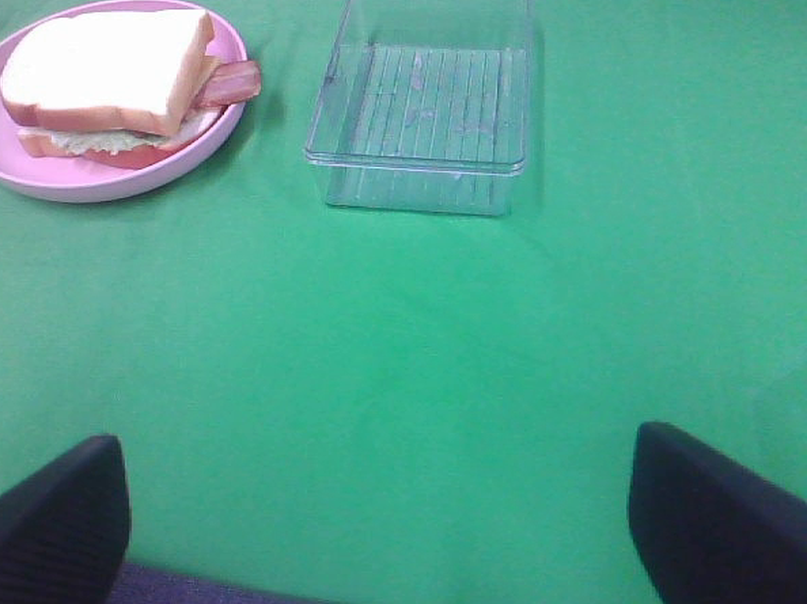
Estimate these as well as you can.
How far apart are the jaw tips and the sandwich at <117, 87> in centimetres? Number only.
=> 38.9
